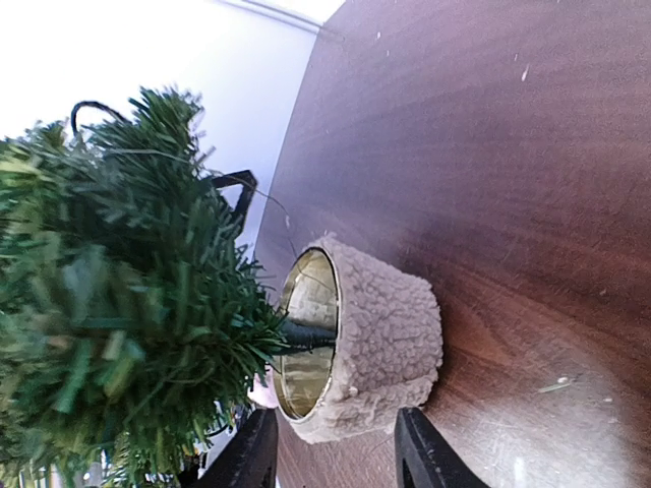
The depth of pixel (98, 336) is 8.3 cm.
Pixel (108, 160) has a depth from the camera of 10.9 cm.
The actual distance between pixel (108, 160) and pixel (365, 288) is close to 12.2 cm.
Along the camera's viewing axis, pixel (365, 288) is 15.6 cm out.
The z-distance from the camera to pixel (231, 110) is 69.8 cm.
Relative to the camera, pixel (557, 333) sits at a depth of 11.4 cm.
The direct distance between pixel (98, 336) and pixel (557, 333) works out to 16.2 cm.
